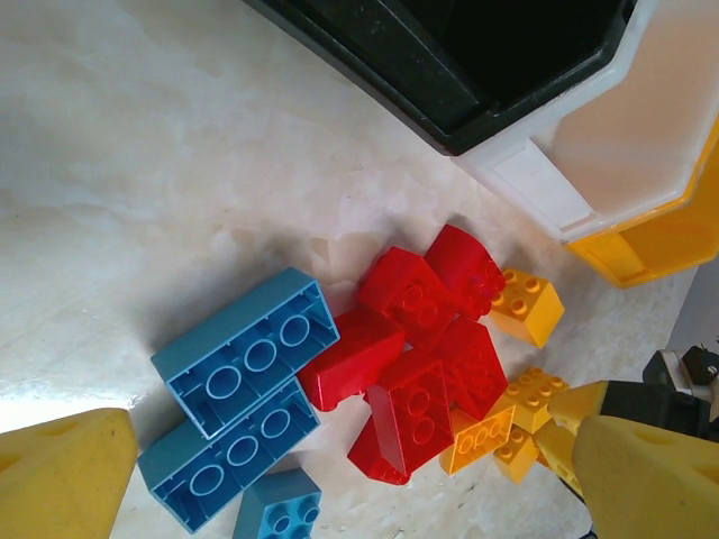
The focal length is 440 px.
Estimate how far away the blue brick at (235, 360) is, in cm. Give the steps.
Real size ≈ 6.3 cm
Edge pixels: (177, 400), (324, 300)
Size in pixels = √((324 − 177)² + (400 − 300)²) = 178 px
Depth = focal length × real size ÷ size in pixels = 440 × 6.3 ÷ 178 = 15.6 cm
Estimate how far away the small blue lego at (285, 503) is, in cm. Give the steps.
Real size ≈ 3.6 cm
Edge pixels: (240, 503), (318, 503)
Size in pixels = 318 − 240 = 78 px
Depth = focal length × real size ÷ size in pixels = 440 × 3.6 ÷ 78 = 20.3 cm
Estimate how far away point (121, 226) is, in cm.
14.3
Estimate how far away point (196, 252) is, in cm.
16.1
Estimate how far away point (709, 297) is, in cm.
61.5
